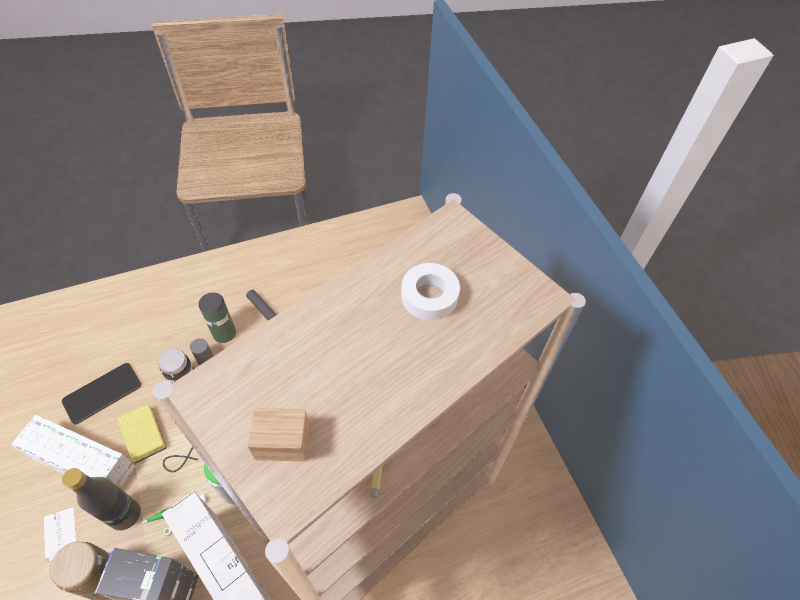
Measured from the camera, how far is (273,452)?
0.53 meters

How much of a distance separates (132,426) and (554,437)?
33.95 inches

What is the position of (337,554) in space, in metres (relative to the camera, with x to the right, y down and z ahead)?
(-0.084, 0.343, 0.804)

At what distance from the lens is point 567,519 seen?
1157 millimetres

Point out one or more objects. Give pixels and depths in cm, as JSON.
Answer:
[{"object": "bottle", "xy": [102, 499], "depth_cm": 101.0}, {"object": "can", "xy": [217, 317], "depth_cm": 126.5}]

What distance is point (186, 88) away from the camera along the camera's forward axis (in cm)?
213.2

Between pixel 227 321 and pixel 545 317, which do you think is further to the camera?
pixel 227 321

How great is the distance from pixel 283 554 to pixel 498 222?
0.83m

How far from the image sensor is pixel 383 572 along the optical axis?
108.9cm

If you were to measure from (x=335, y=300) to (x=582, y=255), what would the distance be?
45.4 centimetres

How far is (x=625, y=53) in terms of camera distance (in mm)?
3329

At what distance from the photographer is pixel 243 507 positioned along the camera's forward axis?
2.988ft

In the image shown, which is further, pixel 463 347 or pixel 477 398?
pixel 477 398

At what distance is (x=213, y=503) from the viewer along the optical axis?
115.7cm

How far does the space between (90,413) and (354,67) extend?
248.6 cm

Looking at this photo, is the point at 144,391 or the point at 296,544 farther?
the point at 144,391

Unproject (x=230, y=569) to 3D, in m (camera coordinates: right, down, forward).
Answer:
(-0.268, 0.427, 0.945)

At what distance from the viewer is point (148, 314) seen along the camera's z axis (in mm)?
1392
